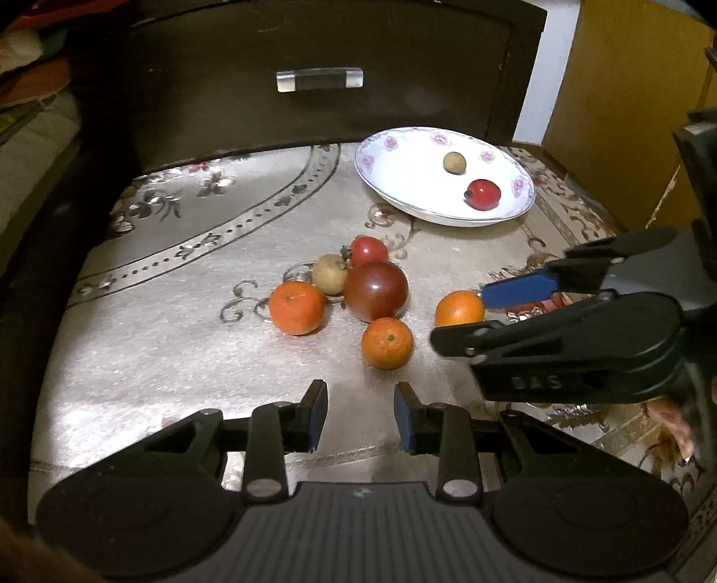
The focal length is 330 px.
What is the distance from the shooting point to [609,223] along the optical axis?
652 mm

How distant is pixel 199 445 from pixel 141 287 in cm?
21.5

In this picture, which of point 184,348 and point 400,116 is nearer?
point 184,348

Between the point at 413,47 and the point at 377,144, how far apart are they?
0.13 metres

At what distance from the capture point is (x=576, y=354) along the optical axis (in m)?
0.09

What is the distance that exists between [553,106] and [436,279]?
906mm

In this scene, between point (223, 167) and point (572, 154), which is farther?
point (572, 154)

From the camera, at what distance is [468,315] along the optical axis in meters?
0.20

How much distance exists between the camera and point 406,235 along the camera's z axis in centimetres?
28.0

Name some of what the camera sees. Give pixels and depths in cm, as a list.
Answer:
- small brown fruit (454, 162): 31.9 cm
- red tomato (483, 194): 27.9 cm
- plate (381, 173): 31.4 cm

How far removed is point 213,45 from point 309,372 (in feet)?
1.07

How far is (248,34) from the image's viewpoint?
0.758 feet

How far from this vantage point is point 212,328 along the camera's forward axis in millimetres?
212

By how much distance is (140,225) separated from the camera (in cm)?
27.3

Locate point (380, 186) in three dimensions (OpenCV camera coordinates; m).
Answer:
(0.019, -0.117, 0.299)

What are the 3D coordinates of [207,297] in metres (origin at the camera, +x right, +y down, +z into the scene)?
(-0.112, -0.009, 0.227)

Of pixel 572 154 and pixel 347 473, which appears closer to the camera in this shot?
pixel 347 473

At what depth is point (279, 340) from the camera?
210mm
